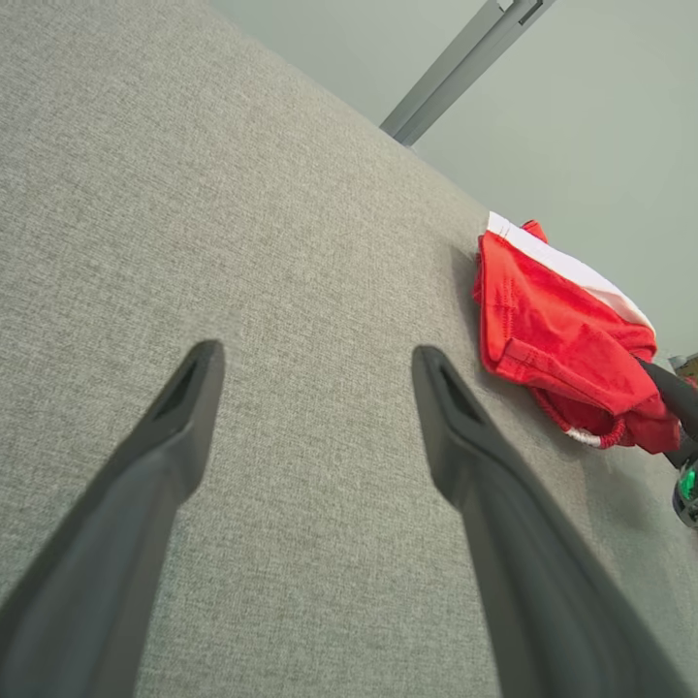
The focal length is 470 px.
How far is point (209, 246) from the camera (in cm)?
22.5
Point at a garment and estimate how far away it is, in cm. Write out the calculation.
Pixel: (555, 339)
Edges: (478, 269), (680, 432)
Size in pixels = sqrt((680 - 478)^2 + (432 - 269)^2) = 260 px
Physical size: about 17.6 cm
Depth = focal length * physical size / size in pixels = 470 * 17.6 / 260 = 31.8 cm
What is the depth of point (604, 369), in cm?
30.0
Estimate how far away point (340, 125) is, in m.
0.373
